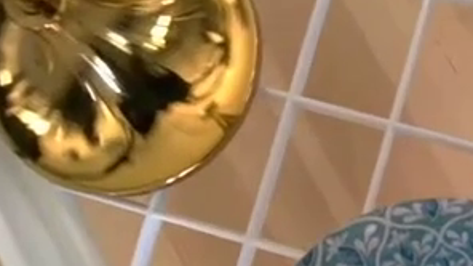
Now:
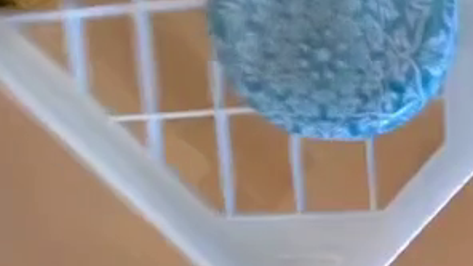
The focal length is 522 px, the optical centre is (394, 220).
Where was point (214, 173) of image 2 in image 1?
out of view
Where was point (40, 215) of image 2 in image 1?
out of view
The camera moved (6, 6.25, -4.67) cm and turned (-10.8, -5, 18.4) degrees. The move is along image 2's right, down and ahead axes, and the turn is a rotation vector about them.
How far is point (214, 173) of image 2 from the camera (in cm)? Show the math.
Same point in image 1: out of view, so can't triangulate
Depth by eye ≈ 33.1 cm
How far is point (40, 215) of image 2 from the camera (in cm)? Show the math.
Same point in image 1: out of view, so can't triangulate
Depth by eye ≈ 35.0 cm
